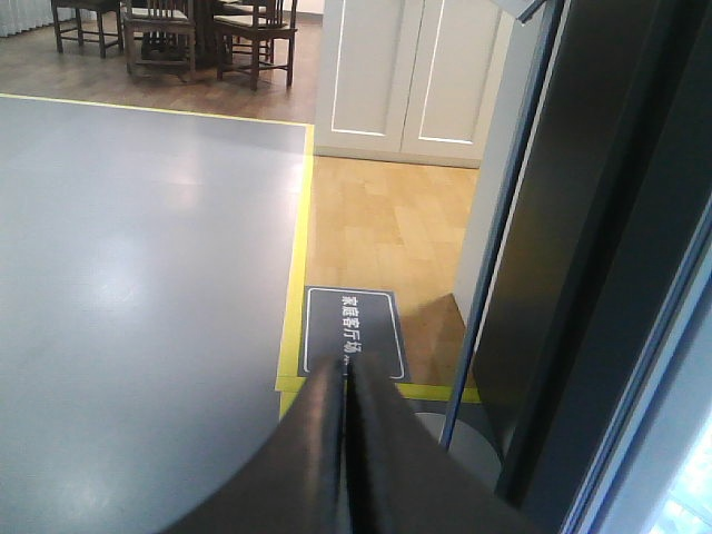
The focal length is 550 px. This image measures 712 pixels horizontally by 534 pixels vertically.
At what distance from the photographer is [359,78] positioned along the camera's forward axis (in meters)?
2.981

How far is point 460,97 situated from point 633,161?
2832mm

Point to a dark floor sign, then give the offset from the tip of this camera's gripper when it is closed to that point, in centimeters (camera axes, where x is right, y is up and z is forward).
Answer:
(353, 330), offset (2.7, -23.6, 154.0)

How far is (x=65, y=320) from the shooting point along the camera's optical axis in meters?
1.598

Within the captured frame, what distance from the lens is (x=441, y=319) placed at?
5.747 feet

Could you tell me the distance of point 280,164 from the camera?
9.349 ft

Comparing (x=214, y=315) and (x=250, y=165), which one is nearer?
(x=214, y=315)

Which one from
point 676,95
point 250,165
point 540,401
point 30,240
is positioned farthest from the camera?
point 250,165

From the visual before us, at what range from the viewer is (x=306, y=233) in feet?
7.195

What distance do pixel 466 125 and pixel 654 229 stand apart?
2915 mm

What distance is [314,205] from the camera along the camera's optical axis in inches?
96.11

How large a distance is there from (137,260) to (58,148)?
1274mm

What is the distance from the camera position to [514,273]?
1.244 meters

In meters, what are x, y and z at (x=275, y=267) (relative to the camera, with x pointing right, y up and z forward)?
(-0.244, -0.086, 1.945)

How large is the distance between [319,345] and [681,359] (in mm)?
1262

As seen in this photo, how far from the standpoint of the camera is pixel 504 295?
130.1 centimetres

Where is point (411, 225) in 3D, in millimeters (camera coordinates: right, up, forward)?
(284, 77, 2333)

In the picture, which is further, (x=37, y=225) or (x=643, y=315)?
(x=37, y=225)
